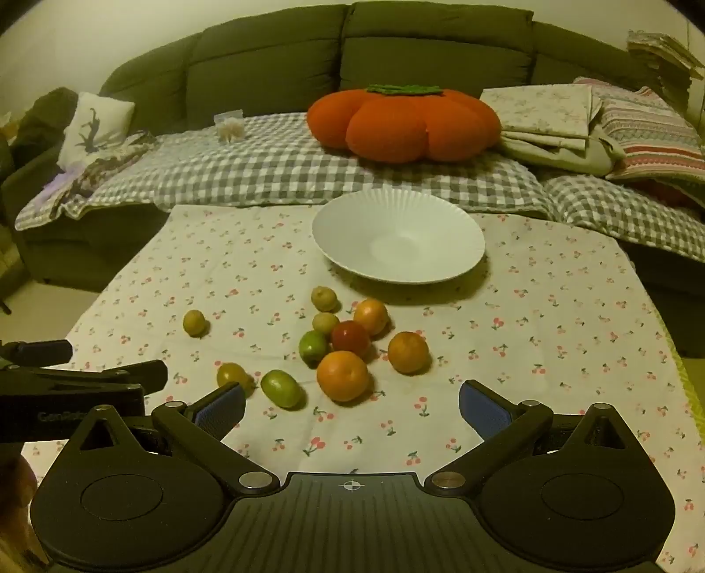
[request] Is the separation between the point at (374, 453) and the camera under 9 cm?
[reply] No.
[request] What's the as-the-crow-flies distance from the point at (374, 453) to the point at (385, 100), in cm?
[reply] 49.9 cm.
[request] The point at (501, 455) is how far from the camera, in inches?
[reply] 2.5 in.
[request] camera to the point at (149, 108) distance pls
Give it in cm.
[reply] 88.7 cm.
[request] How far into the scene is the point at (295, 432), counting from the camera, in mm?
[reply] 242 mm.
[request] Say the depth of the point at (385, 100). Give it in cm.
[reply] 45.8 cm.
